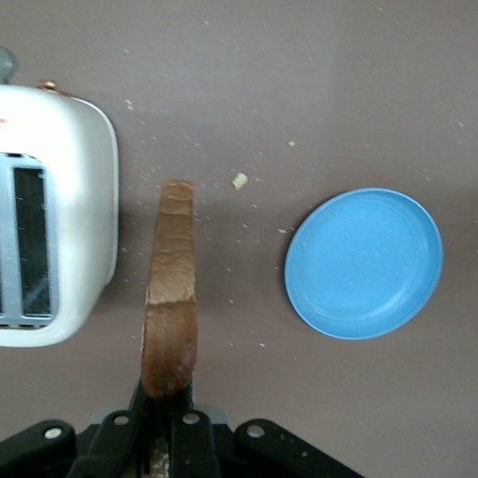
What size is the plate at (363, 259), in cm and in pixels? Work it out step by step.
True span: about 19.8 cm
Opposite edges: (285, 263), (441, 263)
Span in pixels = 441 - 285 = 156 px
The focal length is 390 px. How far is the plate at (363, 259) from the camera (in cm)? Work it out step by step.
Distance = focal length * true span / span in pixels = 390 * 19.8 / 156 = 49.5 cm
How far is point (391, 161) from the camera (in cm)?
46.8
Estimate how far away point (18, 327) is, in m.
0.34
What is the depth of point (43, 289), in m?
0.36
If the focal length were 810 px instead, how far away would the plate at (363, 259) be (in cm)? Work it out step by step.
Distance = focal length * true span / span in pixels = 810 * 19.8 / 156 = 102.8 cm
